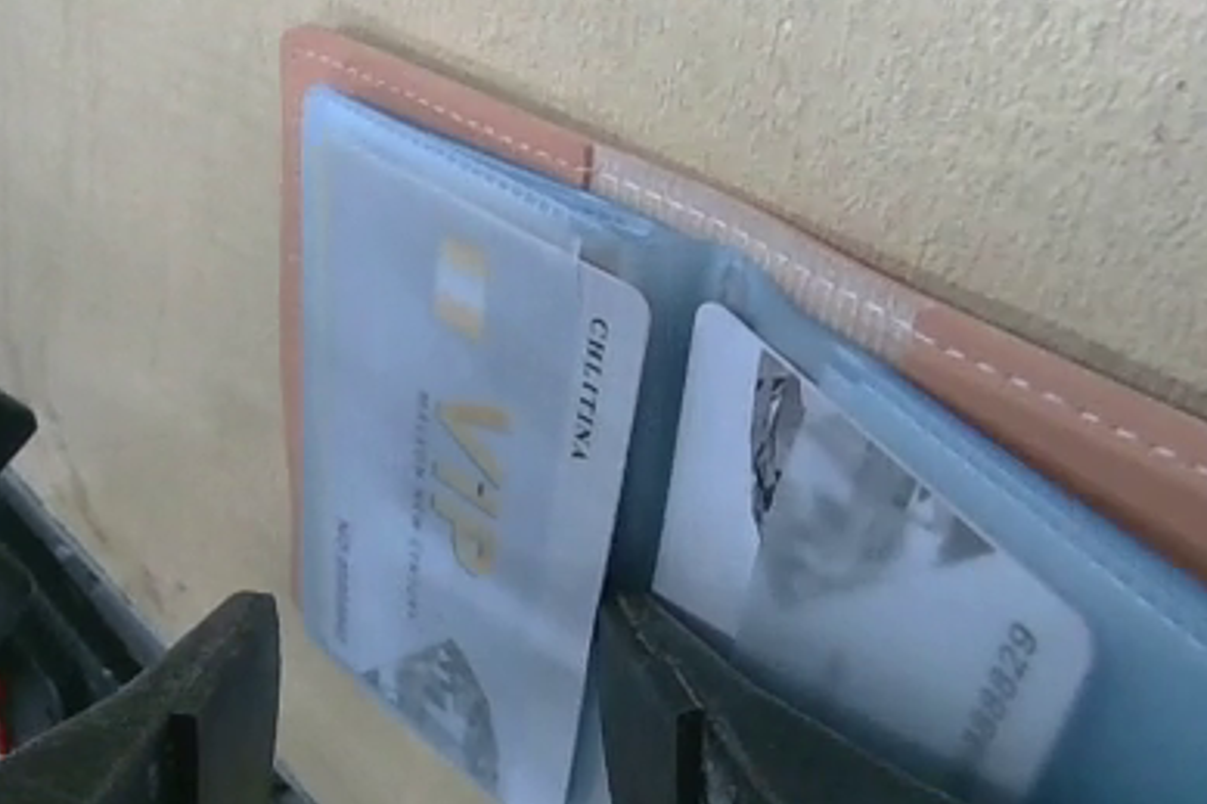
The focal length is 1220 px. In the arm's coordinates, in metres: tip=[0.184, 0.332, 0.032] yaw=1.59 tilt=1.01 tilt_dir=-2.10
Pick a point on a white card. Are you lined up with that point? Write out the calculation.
White card: at (857, 594)
Going straight down, the gripper lands at: (506, 589)
Offset right in the image ≈ 0.049 m
Offset up in the image ≈ 0.022 m
Image right, in the arm's axes = (cos(yaw), sin(yaw)) = (cos(1.59), sin(1.59)) = (-0.019, 1.000)
Image up, in the arm's axes = (-sin(yaw), cos(yaw)) = (-1.000, -0.019)
Move = offset right × image right + offset up × image up = 0.049 × (-0.019, 1.000) + 0.022 × (-1.000, -0.019) = (-0.023, 0.049) m
New position = tip + move = (0.184, 0.332) + (-0.023, 0.049) = (0.161, 0.381) m
Distance to move = √((-0.023)² + 0.049²) = 0.054 m
Lined up (within 0.02 m)? 0.054 ≥ 0.02, so no
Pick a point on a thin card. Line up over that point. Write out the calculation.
Thin card: at (473, 358)
Going straight down, the gripper lands at: (506, 589)
Offset right in the image ≈ -0.004 m
Offset up in the image ≈ 0.030 m
Image right, in the arm's axes = (cos(yaw), sin(yaw)) = (cos(1.59), sin(1.59)) = (-0.019, 1.000)
Image up, in the arm's axes = (-sin(yaw), cos(yaw)) = (-1.000, -0.019)
Move = offset right × image right + offset up × image up = -0.004 × (-0.019, 1.000) + 0.030 × (-1.000, -0.019) = (-0.030, -0.005) m
New position = tip + move = (0.184, 0.332) + (-0.030, -0.005) = (0.154, 0.327) m
Distance to move = √((-0.030)² + (-0.005)²) = 0.030 m
Lined up before the move (within 0.02 m)? 0.030 ≥ 0.02, so no
